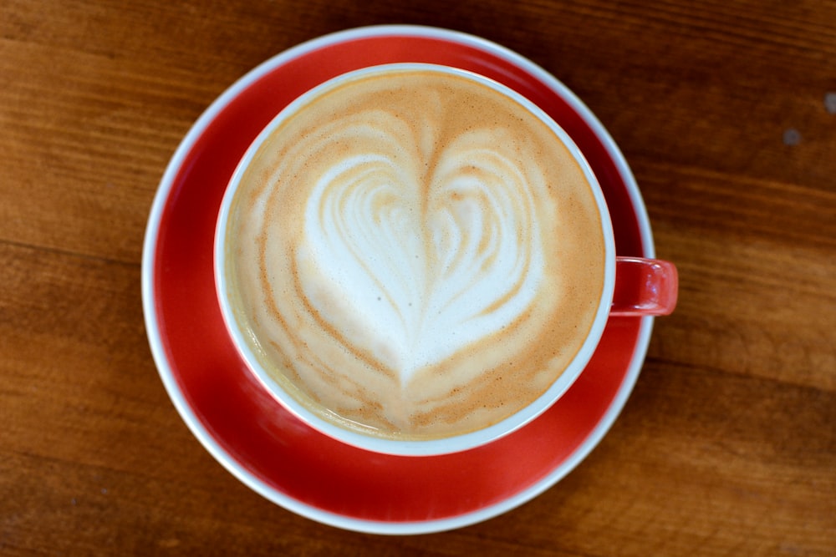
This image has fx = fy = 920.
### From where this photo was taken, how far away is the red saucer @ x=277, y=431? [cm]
The red saucer @ x=277, y=431 has a depth from the camera of 27.9 cm.

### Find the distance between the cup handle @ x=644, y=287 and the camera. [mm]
The distance from the camera to the cup handle @ x=644, y=287 is 261 mm.

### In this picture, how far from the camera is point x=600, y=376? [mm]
Point x=600, y=376 lies at roughly 282 mm from the camera.

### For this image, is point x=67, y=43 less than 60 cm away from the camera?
Yes.

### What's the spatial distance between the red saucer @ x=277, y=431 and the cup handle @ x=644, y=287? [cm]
Going straight from the red saucer @ x=277, y=431 to the cup handle @ x=644, y=287 covers 11.8 cm.

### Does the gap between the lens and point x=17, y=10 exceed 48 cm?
No.

